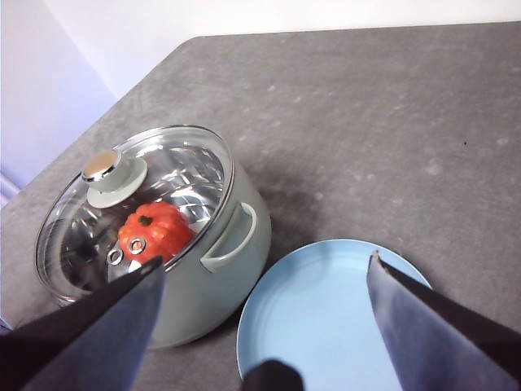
Q1. Should the gripper head right in the camera's view if it wants to get sideways closer to the pumpkin?
A1. No

Q2. Suppose a haze effect is added that grows stronger toward the top of the picture; which of the pumpkin or the lid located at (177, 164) looks hazier?
A2. The lid

Q3. To get closer to the lid, which way should the gripper slide sideways in the camera's view, right or left?
A3. Left

